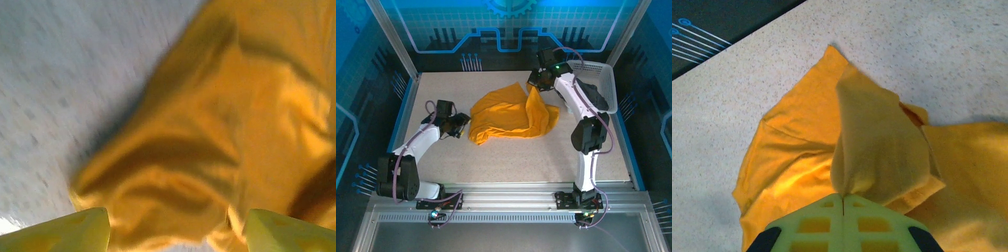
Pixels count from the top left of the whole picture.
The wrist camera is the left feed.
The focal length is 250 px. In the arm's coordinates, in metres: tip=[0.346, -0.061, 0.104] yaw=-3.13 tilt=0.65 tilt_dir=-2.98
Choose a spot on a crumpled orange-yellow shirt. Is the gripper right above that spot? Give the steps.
Crumpled orange-yellow shirt: at (245, 123)
Spot straight below the gripper: (101, 148)
Error right in the picture ≈ 0.143 m
Error up in the picture ≈ -0.018 m (measured in the arm's xy plane; from this camera angle, the point appears above the landing spot)
Picture right, in the arm's axes = (cos(yaw), sin(yaw)) = (cos(-3.13), sin(-3.13)) = (-1.000, -0.012)
Picture up, in the arm's axes = (-sin(yaw), cos(yaw)) = (0.012, -1.000)
Move = error right · picture right + error up · picture up = 0.143 · (-1.000, -0.012) + (-0.018) · (0.012, -1.000) = (-0.143, 0.016) m
New position = tip + move = (0.346, -0.061) + (-0.143, 0.016) = (0.203, -0.045) m
Distance to move = √((-0.143)² + 0.016²) = 0.144 m
Lined up (within 0.02 m)? 0.144 ≥ 0.02, so no
